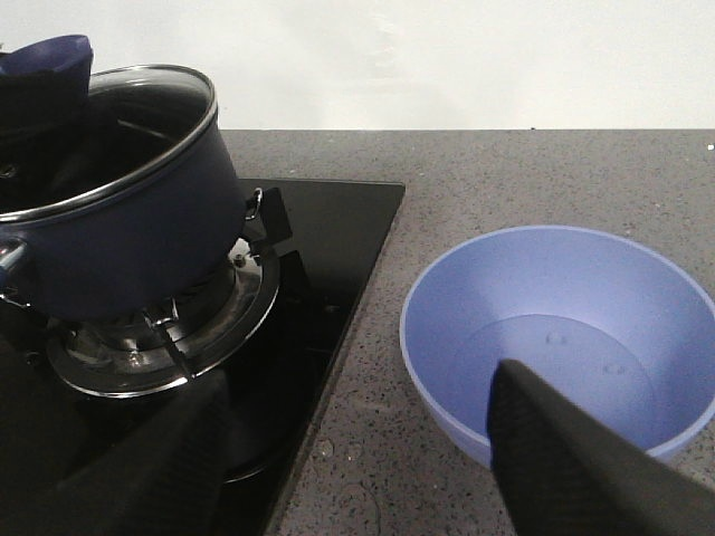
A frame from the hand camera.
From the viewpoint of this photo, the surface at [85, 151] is 30.1 centimetres away.
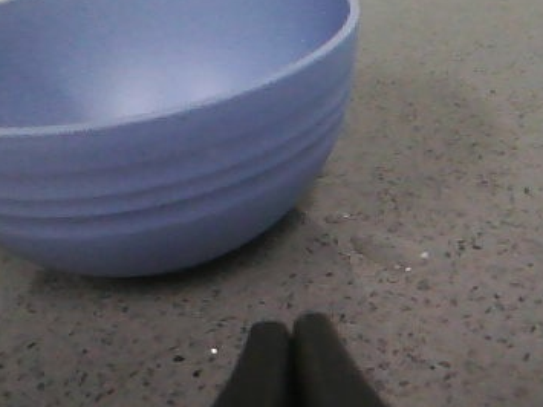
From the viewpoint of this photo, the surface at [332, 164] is 29.6 centimetres away.
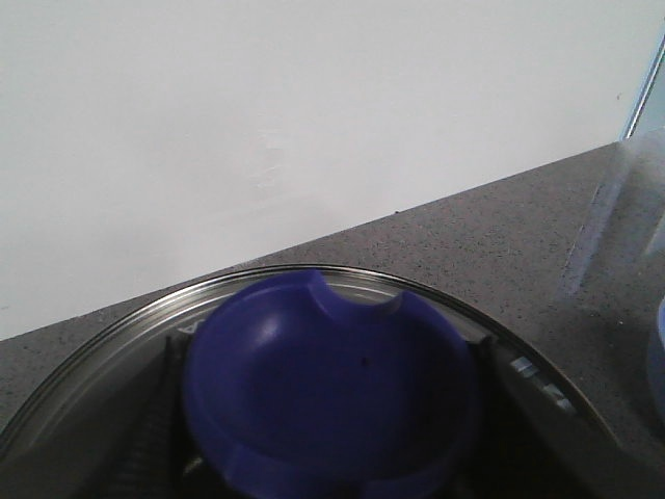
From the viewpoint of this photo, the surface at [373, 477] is 9.7 centimetres away.
